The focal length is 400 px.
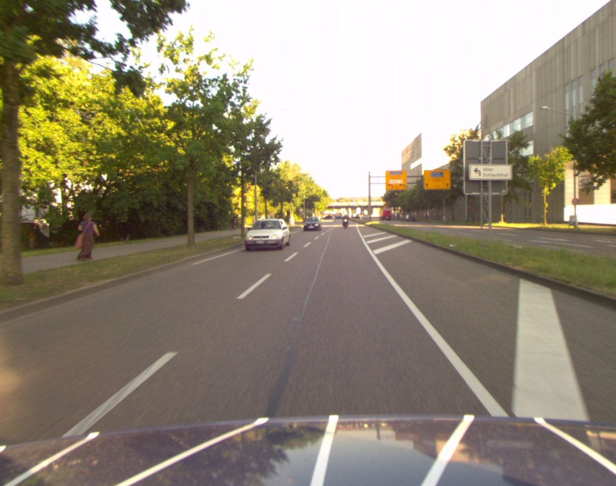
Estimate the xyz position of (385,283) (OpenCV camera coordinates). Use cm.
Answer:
(188, 93, 938)

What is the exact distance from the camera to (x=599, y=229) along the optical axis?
32.0m

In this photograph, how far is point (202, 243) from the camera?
23327mm

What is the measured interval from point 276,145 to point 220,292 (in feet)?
60.6

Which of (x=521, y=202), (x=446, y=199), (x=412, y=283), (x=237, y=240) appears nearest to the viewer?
(x=412, y=283)

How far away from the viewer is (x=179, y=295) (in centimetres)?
878

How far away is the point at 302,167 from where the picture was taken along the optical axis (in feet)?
190

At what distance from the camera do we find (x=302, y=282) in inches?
384

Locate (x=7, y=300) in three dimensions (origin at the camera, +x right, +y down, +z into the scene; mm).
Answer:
(-5574, 1039, 7969)

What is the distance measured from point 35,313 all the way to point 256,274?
5503mm

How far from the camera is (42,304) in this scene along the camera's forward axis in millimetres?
7557

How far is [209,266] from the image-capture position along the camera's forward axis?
13619mm

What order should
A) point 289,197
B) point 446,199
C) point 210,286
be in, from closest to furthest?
point 210,286 < point 289,197 < point 446,199

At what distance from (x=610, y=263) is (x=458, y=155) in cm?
4714

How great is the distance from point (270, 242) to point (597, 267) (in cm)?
1197

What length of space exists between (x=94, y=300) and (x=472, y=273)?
8.78 metres

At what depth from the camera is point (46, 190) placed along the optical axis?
2039cm

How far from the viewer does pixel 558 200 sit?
4537 centimetres

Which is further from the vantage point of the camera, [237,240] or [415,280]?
[237,240]

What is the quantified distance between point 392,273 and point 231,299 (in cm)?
457

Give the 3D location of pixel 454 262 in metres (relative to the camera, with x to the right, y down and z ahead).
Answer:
(4.69, 0.59, 12.44)

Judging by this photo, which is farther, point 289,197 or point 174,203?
point 289,197

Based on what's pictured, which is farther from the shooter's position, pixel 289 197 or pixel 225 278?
pixel 289 197
